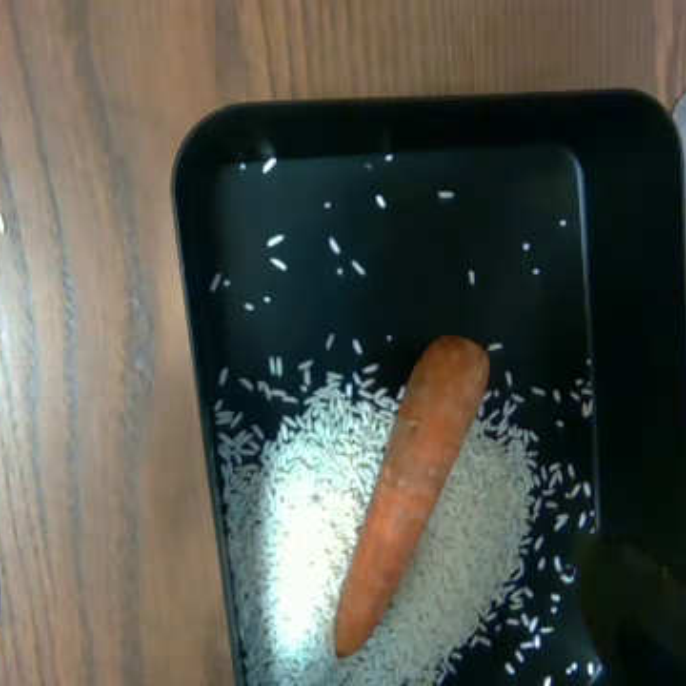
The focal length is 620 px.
**Horizontally in the frame, is the hand to the right or left of the black tray at x=557, y=164?**
left

**to avoid bumping into the carrot, should the gripper go left or right?**
left

**Based on this camera view, which vertical direction (up or down) moves the gripper toward the black tray at x=557, y=164?**
up

**To get to the carrot, what vertical direction in the photo does the black tray at x=557, y=164 need to move in?**
down

**Would the fingertips go beyond being level with the black tray at x=557, y=164 if the gripper moved 0.5 metres the way it points? Yes or no?**
Yes

